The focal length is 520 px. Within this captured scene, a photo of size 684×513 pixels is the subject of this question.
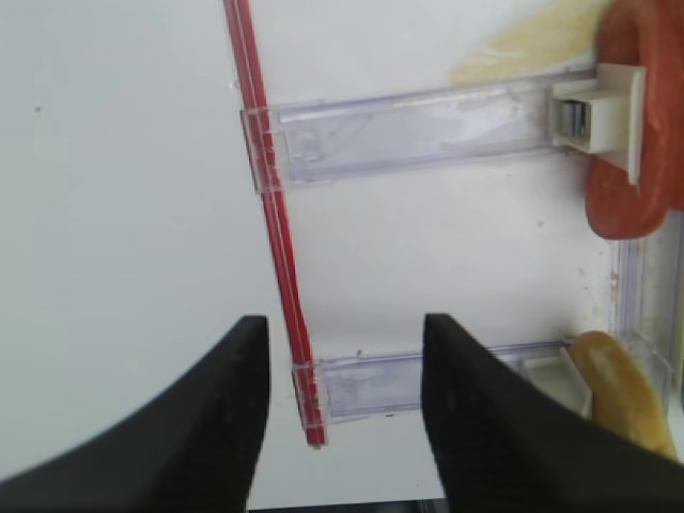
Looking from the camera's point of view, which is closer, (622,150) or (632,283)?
(622,150)

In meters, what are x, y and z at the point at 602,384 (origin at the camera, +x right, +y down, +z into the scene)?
(0.105, 0.062, 0.214)

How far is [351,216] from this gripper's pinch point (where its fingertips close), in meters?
0.135

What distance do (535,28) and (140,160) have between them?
18.4cm

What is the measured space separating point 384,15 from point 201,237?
0.133 meters

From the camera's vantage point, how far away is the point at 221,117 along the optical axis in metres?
0.237

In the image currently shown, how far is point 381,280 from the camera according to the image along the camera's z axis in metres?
0.263

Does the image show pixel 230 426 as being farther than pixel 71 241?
No

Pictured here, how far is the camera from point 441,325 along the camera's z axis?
0.359 ft

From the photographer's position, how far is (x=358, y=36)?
22.2 centimetres

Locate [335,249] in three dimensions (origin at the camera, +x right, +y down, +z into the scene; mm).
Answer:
(-4, 9, 258)

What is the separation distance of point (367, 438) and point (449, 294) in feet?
0.332

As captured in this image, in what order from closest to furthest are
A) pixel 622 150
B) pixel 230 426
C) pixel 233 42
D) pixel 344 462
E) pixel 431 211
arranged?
pixel 230 426
pixel 622 150
pixel 233 42
pixel 431 211
pixel 344 462

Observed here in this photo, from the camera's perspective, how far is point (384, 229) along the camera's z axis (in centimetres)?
25.3

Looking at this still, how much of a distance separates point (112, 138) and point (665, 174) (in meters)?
0.228

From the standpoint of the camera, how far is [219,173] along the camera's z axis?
0.808ft

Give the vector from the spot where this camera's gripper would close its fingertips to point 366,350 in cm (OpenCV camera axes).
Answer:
(1.1, 3.5, 15.7)

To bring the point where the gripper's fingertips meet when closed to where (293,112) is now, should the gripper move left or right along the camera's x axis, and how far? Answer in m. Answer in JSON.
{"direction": "left", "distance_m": 0.024}

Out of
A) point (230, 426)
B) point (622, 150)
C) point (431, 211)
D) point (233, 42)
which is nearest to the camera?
point (230, 426)

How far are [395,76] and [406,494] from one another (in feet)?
0.786

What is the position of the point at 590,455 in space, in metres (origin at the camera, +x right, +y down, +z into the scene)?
(0.030, 0.027, 0.063)

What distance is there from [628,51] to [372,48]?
0.098 metres

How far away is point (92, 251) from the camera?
26.3 cm

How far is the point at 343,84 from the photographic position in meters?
0.229

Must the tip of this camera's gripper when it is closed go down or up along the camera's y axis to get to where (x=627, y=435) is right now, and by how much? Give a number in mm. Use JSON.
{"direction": "down", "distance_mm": 48}

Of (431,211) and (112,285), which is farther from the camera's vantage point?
(112,285)

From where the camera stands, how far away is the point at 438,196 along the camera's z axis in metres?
0.246
